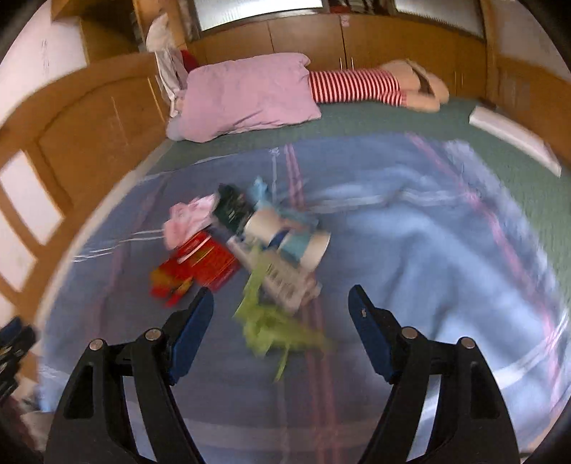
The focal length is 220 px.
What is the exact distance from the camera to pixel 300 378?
183 mm

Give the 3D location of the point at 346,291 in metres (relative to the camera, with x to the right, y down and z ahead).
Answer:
(0.070, 0.068, 0.242)

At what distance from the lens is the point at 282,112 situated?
639mm

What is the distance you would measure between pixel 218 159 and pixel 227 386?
53.0 centimetres

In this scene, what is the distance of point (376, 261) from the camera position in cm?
26.1

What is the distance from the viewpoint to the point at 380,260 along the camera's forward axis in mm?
261

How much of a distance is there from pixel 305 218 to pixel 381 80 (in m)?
0.82

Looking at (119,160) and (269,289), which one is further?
(119,160)

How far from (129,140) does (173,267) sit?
0.64 m

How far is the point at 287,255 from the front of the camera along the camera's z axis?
0.24 metres

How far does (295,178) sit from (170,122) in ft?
2.42

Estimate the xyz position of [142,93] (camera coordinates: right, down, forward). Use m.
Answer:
(-0.573, -0.557, 0.622)

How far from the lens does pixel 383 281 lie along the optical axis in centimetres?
23.9

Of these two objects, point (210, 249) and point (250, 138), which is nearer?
point (210, 249)

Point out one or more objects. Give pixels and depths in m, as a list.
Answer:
- green wrapper [272,325]: 0.203 m
- dark green packet [232,206]: 0.283 m
- pink pillow [246,95]: 0.655 m
- striped plush toy [361,85]: 0.733 m
- green sheet [358,120]: 0.620 m
- white box [286,282]: 0.241 m

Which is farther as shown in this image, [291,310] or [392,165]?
[392,165]

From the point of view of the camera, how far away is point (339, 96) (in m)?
0.77

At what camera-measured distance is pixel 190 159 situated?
2.009ft
